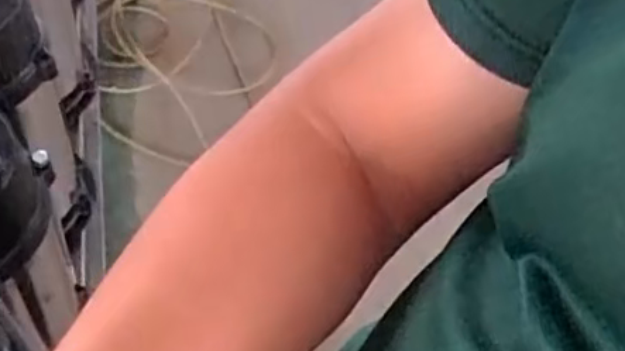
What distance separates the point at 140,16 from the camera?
206.9 cm

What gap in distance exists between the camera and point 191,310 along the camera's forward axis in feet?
1.080

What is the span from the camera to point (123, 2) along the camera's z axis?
2111 millimetres

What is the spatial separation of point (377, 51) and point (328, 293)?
0.369ft

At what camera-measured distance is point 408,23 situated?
1.106 feet

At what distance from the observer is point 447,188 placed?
1.275 ft

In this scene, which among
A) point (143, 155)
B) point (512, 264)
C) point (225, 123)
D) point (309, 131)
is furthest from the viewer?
point (225, 123)

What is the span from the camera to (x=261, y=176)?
356mm

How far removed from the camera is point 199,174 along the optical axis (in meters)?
0.369

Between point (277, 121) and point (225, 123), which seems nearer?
point (277, 121)

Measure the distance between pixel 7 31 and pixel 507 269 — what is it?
39.5cm

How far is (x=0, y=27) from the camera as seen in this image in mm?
540

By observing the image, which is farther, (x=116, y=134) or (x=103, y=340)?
(x=116, y=134)

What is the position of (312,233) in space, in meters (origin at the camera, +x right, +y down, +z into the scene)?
(0.000, 0.026, 0.359)

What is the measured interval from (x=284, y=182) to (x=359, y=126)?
41 mm

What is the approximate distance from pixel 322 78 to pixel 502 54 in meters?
0.092

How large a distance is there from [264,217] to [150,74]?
1.612 m

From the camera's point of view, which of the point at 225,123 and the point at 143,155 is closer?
the point at 143,155

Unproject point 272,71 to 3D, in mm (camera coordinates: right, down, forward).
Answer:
(-103, -265, 2071)

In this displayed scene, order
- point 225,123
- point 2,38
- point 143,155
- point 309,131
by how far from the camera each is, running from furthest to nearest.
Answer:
point 225,123, point 143,155, point 2,38, point 309,131

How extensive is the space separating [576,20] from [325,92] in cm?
12.8

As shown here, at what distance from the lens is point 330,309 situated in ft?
1.239

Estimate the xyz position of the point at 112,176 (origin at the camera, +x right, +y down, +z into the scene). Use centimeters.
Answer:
(-43.6, 0.3, 171.9)
